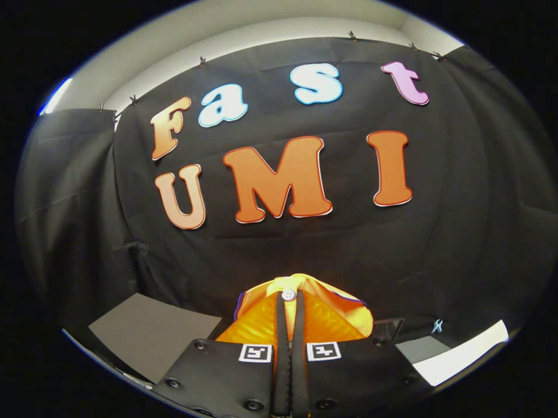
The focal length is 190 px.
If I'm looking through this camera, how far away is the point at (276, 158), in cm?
65.4 cm.

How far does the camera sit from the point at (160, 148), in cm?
75.9 cm.

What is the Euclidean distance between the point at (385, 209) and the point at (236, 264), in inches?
26.7 in.

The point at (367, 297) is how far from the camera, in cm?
71.9 cm.

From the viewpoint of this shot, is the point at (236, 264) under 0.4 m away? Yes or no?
No.

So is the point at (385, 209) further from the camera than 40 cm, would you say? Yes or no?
Yes.

